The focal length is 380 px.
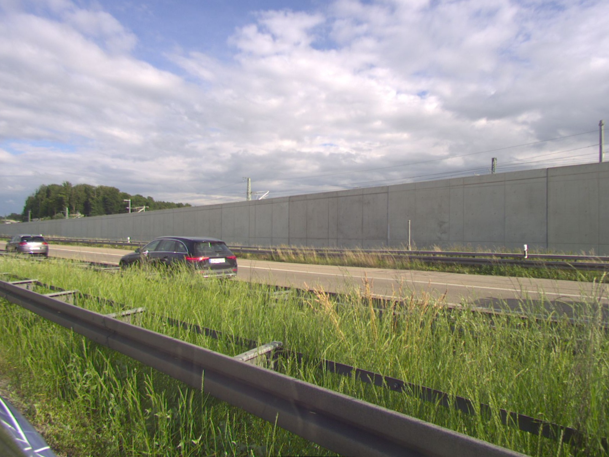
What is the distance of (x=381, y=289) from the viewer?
11206mm

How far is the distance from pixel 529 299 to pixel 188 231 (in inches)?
1595

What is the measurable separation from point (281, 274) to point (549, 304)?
20.3 ft

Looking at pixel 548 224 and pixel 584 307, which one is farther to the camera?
pixel 548 224

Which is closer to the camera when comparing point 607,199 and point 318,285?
point 318,285

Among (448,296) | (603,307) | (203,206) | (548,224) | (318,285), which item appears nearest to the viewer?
(603,307)

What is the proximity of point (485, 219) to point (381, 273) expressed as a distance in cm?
986

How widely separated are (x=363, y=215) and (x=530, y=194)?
1121 centimetres

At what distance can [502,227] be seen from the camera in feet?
72.7

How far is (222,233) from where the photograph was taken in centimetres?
4054

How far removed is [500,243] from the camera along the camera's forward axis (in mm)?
22275

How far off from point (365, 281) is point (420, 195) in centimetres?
1411

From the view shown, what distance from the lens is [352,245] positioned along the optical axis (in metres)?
29.3

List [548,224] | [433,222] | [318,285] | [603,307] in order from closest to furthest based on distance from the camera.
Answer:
1. [603,307]
2. [318,285]
3. [548,224]
4. [433,222]

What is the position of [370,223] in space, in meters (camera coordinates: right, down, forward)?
(4.96, -0.36, 28.25)

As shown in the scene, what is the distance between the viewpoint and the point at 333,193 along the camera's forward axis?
101 ft

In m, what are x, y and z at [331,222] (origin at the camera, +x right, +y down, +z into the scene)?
(2.24, -0.45, 30.77)

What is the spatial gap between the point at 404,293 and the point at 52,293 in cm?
809

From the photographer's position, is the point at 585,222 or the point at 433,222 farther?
the point at 433,222

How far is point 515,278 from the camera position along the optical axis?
1478 cm

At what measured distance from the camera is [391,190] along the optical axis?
89.1 ft

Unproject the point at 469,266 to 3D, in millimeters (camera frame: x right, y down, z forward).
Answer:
(7793, 1710, 17747)

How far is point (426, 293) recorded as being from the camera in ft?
33.8
